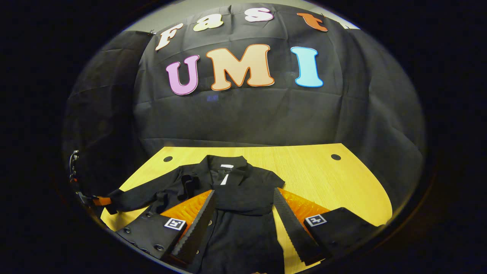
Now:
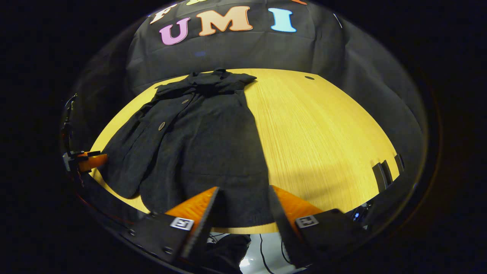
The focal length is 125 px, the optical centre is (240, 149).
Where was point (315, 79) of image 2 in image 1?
[342, 158]
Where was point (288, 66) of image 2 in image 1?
[314, 137]
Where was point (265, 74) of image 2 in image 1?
[292, 160]
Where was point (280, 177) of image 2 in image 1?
out of view
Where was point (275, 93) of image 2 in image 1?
hidden
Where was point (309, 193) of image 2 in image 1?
out of view
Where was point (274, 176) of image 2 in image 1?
out of view
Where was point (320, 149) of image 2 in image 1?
out of view
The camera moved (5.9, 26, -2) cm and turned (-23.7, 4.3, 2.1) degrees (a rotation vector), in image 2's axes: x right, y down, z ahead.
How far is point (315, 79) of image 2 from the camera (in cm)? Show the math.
In image 1: (342, 158)
Lens distortion: too large to triangulate
Estimated depth ~ 50.4 cm
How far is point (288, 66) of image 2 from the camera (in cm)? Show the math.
In image 1: (314, 137)
Lens distortion: too large to triangulate
Estimated depth ~ 59.5 cm
